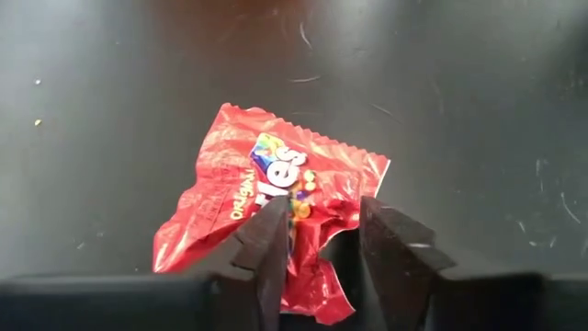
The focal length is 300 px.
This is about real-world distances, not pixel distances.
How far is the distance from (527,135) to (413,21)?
0.225 feet

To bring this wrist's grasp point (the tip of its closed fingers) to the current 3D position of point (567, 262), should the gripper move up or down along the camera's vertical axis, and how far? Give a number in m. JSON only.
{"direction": "down", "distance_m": 0.018}

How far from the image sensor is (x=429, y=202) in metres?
0.111

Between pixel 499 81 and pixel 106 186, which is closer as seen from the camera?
pixel 106 186

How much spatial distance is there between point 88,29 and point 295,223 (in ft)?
0.356

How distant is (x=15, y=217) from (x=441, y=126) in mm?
154

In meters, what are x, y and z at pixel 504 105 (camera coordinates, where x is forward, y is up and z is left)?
(0.127, 0.025, -0.091)

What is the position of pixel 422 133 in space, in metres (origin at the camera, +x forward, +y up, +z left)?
(0.119, 0.012, -0.052)

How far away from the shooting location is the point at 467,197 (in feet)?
0.371

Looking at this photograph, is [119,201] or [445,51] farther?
[445,51]

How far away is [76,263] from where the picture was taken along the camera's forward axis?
9.3cm

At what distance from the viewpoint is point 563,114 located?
0.129 m

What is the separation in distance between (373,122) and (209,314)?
0.321 feet

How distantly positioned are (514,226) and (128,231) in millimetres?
138

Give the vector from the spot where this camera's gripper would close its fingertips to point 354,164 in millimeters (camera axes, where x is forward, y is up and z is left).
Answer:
(0, 18, -12)

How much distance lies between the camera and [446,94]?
0.125 m

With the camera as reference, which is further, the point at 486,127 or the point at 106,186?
the point at 486,127

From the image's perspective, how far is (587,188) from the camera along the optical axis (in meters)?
0.120

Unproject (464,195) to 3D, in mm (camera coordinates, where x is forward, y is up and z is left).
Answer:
(113, -12, -66)

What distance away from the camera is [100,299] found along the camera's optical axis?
0.035 meters

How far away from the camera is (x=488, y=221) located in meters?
0.111

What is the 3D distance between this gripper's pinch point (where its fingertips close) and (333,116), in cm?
3.8

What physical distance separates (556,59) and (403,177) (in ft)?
0.324

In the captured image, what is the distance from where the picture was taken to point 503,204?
11.4 centimetres

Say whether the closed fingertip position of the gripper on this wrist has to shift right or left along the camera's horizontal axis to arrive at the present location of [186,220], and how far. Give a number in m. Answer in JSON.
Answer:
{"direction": "left", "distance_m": 0.045}
